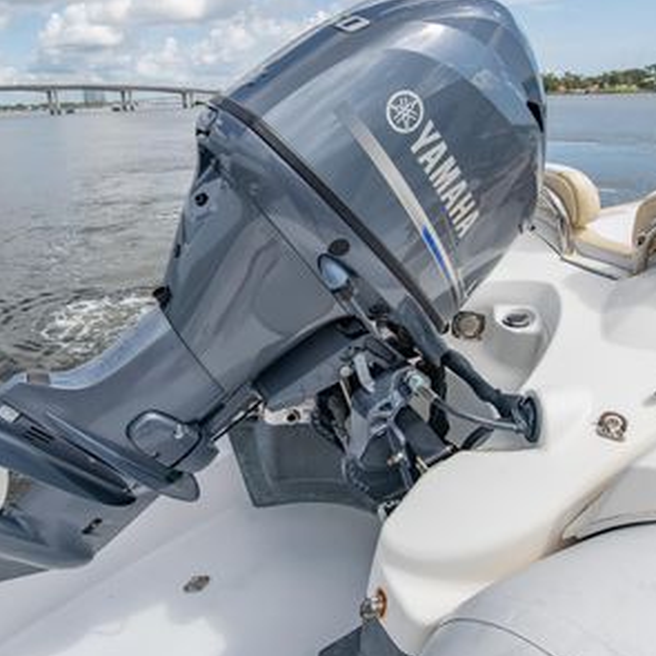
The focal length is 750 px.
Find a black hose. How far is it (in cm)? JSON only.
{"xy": [497, 399], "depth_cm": 159.2}
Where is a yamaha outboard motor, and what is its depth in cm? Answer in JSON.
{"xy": [312, 265], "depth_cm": 152.5}
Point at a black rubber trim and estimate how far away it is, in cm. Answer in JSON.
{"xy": [330, 201], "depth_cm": 151.2}
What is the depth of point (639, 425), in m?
1.555
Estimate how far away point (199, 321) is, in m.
1.563
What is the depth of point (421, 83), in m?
1.578
